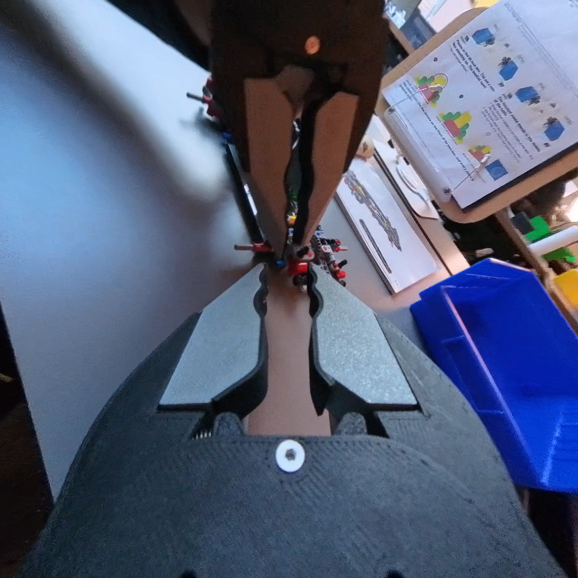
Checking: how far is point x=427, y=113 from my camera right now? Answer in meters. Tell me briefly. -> Roughly 0.461 m from the viewpoint.
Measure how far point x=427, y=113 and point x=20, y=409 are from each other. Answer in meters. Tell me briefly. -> Roughly 0.647 m.
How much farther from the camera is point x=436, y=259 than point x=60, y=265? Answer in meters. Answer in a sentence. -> The gap is 0.354 m.
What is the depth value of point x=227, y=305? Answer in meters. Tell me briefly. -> Approximately 0.099 m.
